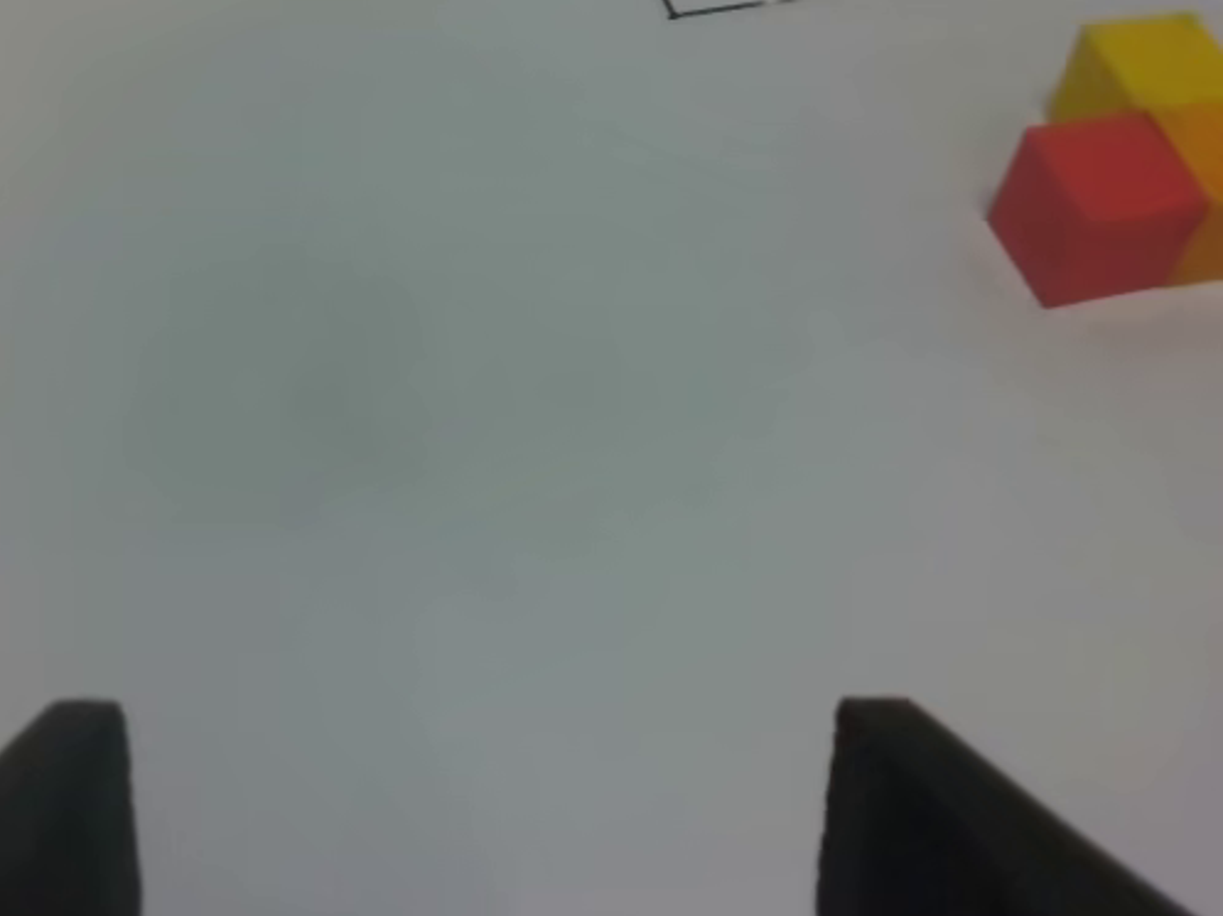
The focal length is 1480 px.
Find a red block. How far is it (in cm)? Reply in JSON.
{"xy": [1101, 205], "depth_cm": 43.6}
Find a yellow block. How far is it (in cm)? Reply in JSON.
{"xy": [1160, 60], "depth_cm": 46.9}
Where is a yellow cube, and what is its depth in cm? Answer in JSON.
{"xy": [1187, 121], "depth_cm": 45.3}
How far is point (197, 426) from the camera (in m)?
0.43
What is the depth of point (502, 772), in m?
0.37
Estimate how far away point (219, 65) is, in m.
0.52
